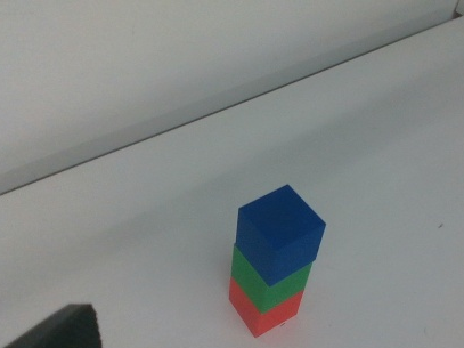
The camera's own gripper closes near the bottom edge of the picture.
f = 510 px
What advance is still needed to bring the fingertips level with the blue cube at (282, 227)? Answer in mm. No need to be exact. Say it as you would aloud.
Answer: Two hundred fifty-three millimetres
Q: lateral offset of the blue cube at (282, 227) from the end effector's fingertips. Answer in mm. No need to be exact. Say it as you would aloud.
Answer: Left three millimetres
